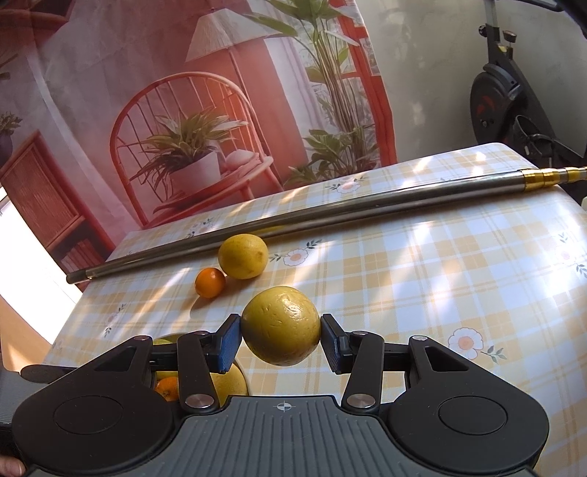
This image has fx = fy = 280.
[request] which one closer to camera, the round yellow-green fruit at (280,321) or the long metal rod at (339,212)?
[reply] Of the round yellow-green fruit at (280,321) and the long metal rod at (339,212), the camera is closer to the round yellow-green fruit.
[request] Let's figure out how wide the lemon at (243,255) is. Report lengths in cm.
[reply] The true width of the lemon at (243,255) is 6 cm.
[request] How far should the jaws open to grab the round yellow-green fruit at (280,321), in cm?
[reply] The real width of the round yellow-green fruit at (280,321) is roughly 4 cm.
